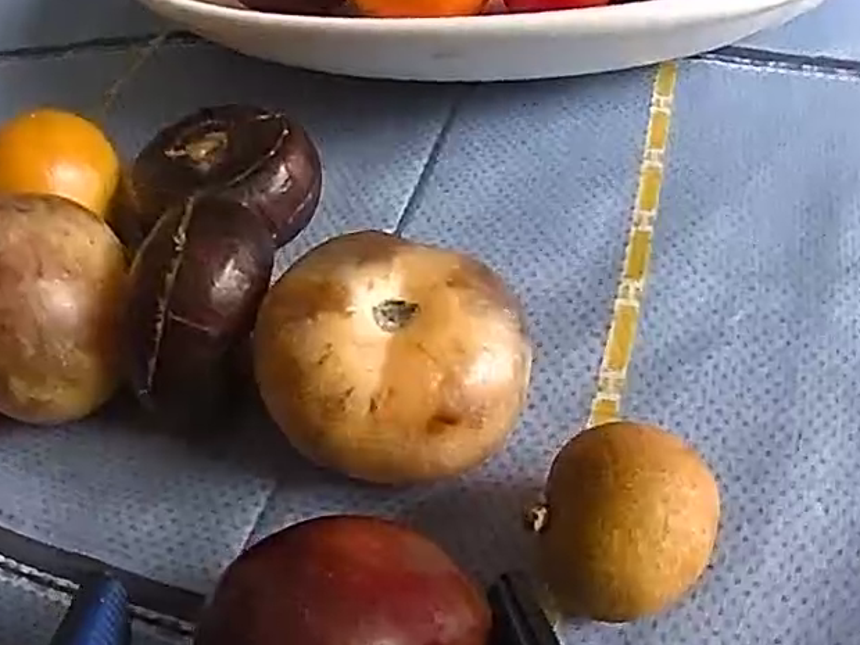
**Question:** If a finger tracing straight across the picture must touch the small tan fruit seen at (627, 523) before the pale brown fruit seen at (391, 357), does it start from the right or left?
[1] right
[2] left
**Answer:** 1

**Question:** Would you be wrong to say the small tan fruit seen at (627, 523) is in neither the centre nor the left of the picture?
[1] yes
[2] no
**Answer:** 2

**Question:** If a level laser beam moves downward across the image from its top, which of the pale brown fruit seen at (391, 357) or the small tan fruit seen at (627, 523) does it cross first?
[1] the small tan fruit
[2] the pale brown fruit
**Answer:** 2

